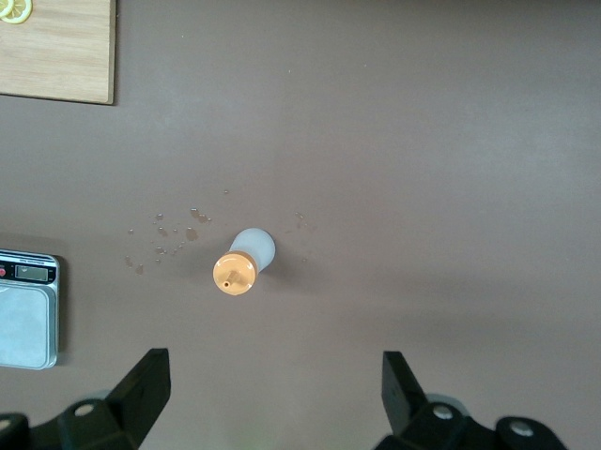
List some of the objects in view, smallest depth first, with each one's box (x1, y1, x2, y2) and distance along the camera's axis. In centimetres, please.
wooden cutting board: [0, 0, 116, 104], 55.6 cm
silver digital scale: [0, 249, 59, 370], 60.5 cm

